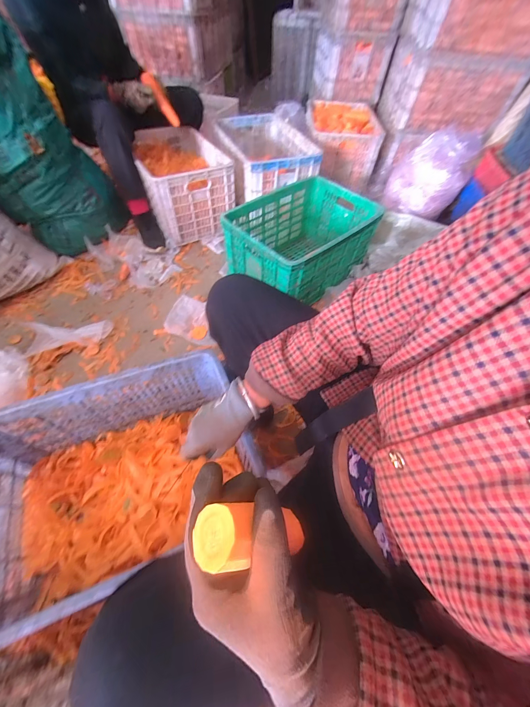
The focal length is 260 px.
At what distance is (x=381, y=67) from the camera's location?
142.9 centimetres

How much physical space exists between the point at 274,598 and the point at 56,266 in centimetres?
133.2

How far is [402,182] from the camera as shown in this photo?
106.7 centimetres

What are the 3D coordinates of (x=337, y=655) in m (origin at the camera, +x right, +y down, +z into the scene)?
(0.052, 0.214, 0.187)

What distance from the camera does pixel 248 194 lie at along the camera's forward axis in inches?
46.22

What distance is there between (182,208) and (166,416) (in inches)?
33.38

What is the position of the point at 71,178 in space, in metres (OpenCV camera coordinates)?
(-0.718, -0.647, 0.976)

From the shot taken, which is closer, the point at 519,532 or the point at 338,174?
the point at 519,532

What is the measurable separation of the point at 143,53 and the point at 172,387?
7.808 ft

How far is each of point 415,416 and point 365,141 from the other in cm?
155.4

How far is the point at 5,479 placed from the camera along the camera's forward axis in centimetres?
55.5

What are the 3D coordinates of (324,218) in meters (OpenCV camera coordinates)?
(0.256, -0.581, 1.135)

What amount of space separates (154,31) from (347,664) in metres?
2.92

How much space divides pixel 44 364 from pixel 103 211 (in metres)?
0.70

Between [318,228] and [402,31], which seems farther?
[402,31]

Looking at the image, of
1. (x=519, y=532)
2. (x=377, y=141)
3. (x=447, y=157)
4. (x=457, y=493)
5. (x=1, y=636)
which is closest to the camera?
(x=519, y=532)

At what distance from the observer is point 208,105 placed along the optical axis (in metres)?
1.45

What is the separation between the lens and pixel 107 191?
3.742 feet

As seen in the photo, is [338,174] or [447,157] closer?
[447,157]

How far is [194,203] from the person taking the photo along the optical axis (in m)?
1.09

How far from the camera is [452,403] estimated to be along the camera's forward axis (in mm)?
195

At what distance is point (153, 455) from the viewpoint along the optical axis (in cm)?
63.5

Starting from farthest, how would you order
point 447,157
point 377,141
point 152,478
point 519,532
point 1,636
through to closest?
1. point 377,141
2. point 447,157
3. point 152,478
4. point 1,636
5. point 519,532
